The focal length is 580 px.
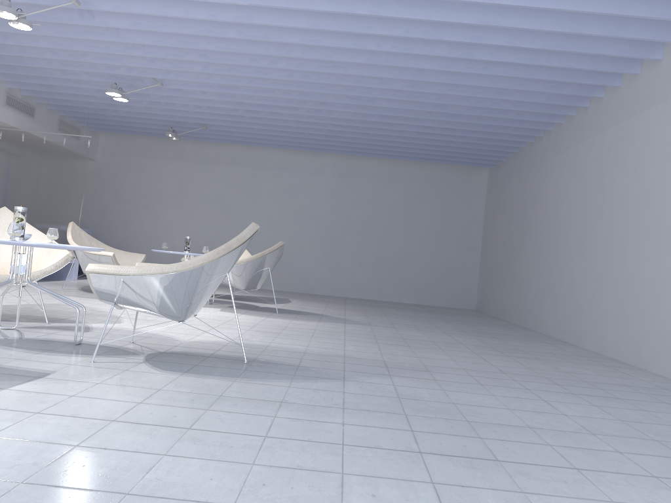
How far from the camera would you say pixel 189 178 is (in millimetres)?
10433

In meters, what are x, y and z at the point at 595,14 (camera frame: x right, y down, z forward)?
(1.93, -1.76, 4.31)

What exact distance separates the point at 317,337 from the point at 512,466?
2.72m

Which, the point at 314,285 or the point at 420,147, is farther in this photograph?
the point at 314,285

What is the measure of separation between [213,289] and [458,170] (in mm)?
7986

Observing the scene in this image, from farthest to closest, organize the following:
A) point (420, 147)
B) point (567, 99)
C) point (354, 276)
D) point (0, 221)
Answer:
point (354, 276)
point (420, 147)
point (567, 99)
point (0, 221)

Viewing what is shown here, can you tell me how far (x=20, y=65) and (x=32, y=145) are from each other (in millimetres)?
1326

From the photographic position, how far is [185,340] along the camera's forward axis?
3669 millimetres

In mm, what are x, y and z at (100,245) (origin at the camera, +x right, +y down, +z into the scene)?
(-2699, -72, 6678)

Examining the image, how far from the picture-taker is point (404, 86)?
6.08 meters

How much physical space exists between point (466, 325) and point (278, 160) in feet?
16.5

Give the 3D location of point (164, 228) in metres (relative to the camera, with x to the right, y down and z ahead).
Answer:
(-3.06, -0.42, 10.42)

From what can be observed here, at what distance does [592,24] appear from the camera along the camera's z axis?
14.1ft

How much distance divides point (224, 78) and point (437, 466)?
18.4 feet

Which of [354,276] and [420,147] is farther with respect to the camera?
[354,276]

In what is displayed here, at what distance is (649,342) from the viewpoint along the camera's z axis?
14.5 feet

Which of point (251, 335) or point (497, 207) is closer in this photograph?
point (251, 335)

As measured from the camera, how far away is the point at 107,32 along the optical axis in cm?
544

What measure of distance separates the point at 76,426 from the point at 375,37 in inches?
165

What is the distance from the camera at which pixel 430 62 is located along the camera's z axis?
5378 mm

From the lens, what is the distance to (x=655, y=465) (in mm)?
1971

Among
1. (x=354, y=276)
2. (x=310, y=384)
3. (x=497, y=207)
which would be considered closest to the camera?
(x=310, y=384)

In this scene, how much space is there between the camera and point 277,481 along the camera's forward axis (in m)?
1.51
